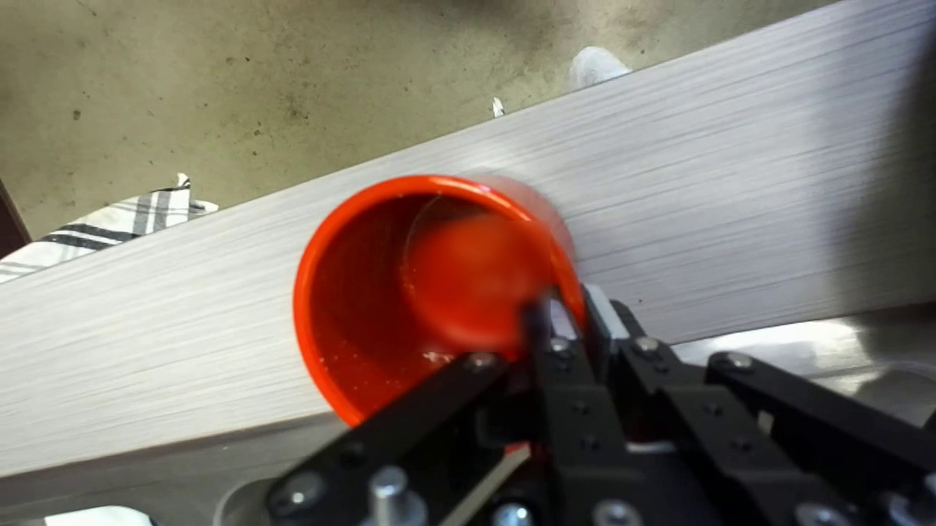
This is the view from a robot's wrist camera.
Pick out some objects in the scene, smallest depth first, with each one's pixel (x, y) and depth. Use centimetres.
red cup: [406, 276]; 23.0 cm
striped cloth: [120, 222]; 54.2 cm

